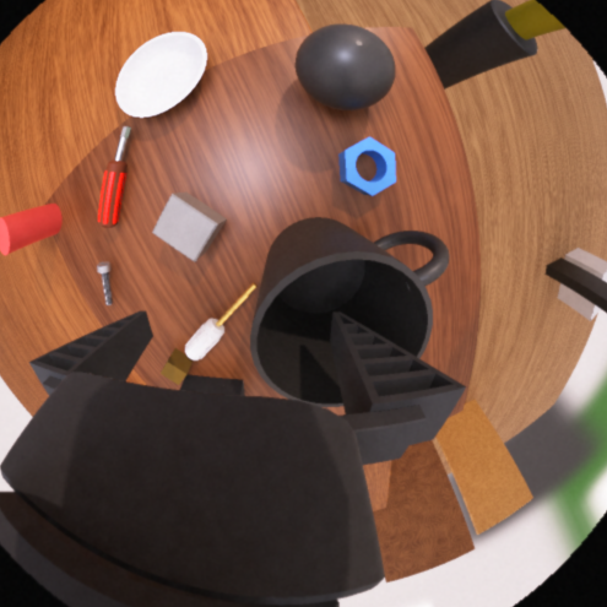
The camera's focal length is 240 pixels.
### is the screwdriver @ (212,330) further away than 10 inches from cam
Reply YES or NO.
NO.

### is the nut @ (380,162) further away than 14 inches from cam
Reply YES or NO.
NO.

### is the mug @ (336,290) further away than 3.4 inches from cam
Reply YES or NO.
YES.

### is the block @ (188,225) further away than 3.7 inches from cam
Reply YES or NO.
YES.

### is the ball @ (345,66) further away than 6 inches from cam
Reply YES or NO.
NO.

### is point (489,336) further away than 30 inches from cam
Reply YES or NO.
YES.

